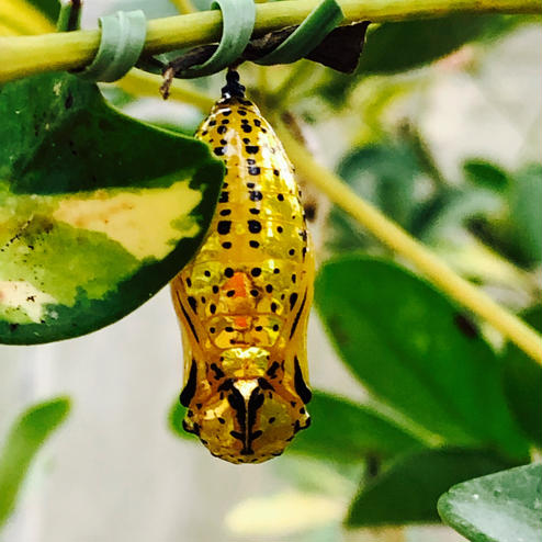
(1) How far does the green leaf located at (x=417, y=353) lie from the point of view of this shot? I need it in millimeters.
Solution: 116 mm
